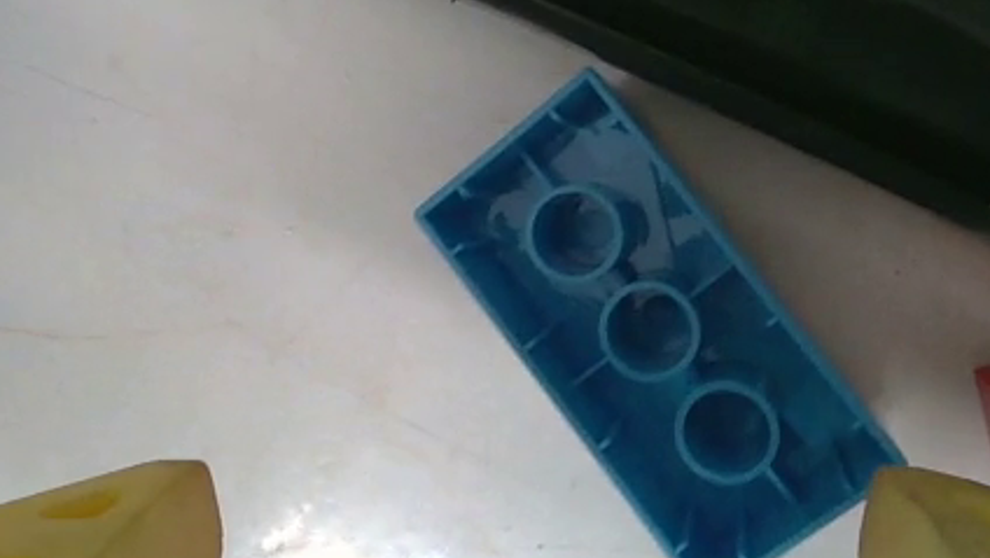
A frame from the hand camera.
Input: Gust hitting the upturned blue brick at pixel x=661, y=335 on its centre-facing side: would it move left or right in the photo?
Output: right
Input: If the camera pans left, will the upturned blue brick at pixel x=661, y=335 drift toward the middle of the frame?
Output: no
